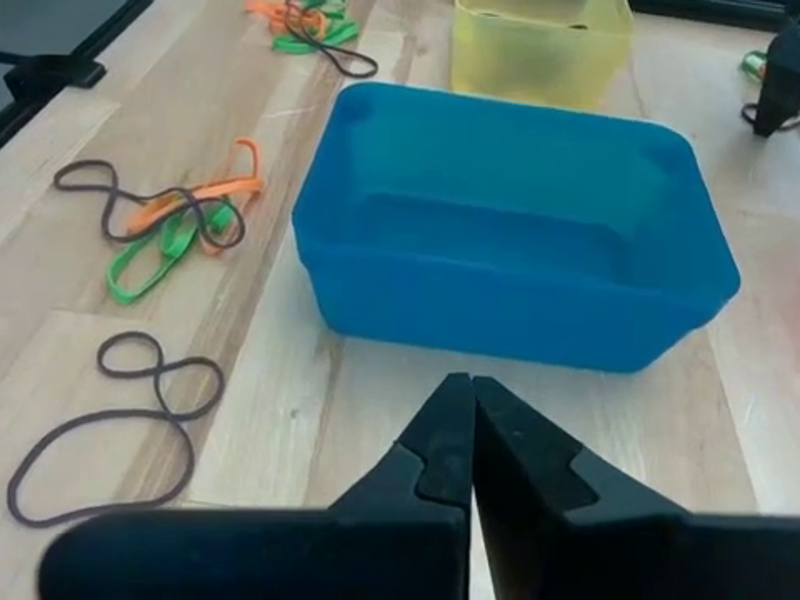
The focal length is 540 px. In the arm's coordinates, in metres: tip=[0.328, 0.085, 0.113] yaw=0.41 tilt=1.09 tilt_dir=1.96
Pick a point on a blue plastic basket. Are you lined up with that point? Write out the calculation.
Blue plastic basket: at (509, 230)
Spot straight below the gripper: (437, 571)
Error right in the picture ≈ 0.045 m
Error up in the picture ≈ 0.188 m
Picture right, in the arm's axes = (cos(yaw), sin(yaw)) = (cos(0.41), sin(0.41)) = (0.917, 0.399)
Picture up, in the arm's axes = (-sin(yaw), cos(yaw)) = (-0.399, 0.917)
Move = error right * picture right + error up * picture up = 0.045 * (0.917, 0.399) + 0.188 * (-0.399, 0.917) = (-0.034, 0.190) m
Target = tip + move = (0.328, 0.085) + (-0.034, 0.190) = (0.294, 0.275) m
Length of the move = sqrt((-0.034)^2 + 0.190^2) = 0.193 m
Lined up (within 0.02 m)? 0.193 >= 0.02, so no
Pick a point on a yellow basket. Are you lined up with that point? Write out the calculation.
Yellow basket: at (539, 49)
Spot straight below the gripper: (437, 571)
Error right in the picture ≈ 0.070 m
Error up in the picture ≈ 0.319 m
Picture right, in the arm's axes = (cos(yaw), sin(yaw)) = (cos(0.41), sin(0.41)) = (0.917, 0.399)
Picture up, in the arm's axes = (-sin(yaw), cos(yaw)) = (-0.399, 0.917)
Move = error right * picture right + error up * picture up = 0.070 * (0.917, 0.399) + 0.319 * (-0.399, 0.917) = (-0.063, 0.320) m
Target = tip + move = (0.328, 0.085) + (-0.063, 0.320) = (0.265, 0.405) m
Length of the move = sqrt((-0.063)^2 + 0.320^2) = 0.326 m
Lined up (within 0.02 m)? 0.326 >= 0.02, so no
